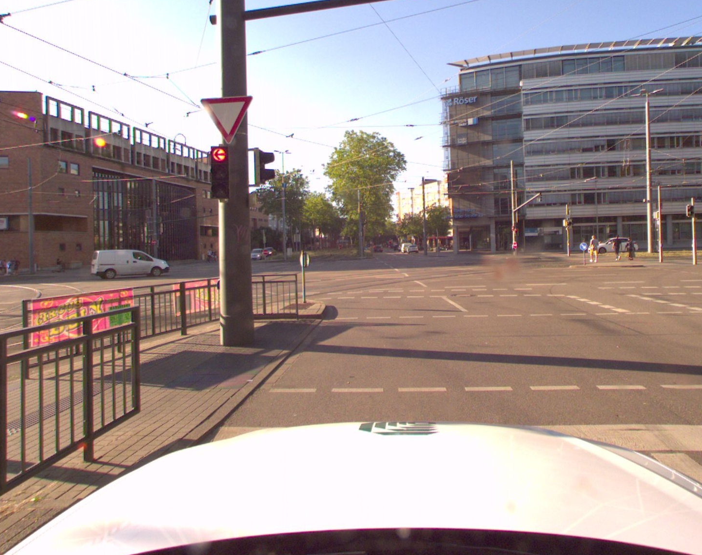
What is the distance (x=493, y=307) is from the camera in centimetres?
1122

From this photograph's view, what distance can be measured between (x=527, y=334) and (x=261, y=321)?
5411 mm

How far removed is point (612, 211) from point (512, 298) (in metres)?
51.3

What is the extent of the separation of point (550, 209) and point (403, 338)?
55.6 m

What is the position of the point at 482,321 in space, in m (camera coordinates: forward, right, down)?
(9.05, 2.61, 0.85)

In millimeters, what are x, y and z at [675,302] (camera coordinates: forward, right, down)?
(11137, 8132, 622)

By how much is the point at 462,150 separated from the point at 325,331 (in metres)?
58.4

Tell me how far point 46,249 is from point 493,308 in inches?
2358

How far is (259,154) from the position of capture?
25.0 ft

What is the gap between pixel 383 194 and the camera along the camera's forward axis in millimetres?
75906

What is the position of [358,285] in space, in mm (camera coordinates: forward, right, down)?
(18961, 406, 298)

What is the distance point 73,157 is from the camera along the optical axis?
199ft

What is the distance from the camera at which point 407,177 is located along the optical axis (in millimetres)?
32099

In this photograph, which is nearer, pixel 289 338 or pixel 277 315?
pixel 289 338

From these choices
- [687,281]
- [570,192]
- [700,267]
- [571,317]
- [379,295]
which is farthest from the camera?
[570,192]

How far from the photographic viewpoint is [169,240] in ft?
209

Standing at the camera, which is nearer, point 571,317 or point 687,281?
point 571,317

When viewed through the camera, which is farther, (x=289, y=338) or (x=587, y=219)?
(x=587, y=219)

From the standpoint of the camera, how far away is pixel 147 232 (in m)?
63.8

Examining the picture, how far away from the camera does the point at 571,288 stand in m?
15.1

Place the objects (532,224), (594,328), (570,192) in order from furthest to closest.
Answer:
(532,224) > (570,192) > (594,328)

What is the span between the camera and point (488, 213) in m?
60.9

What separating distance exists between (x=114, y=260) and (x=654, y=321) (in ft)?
100
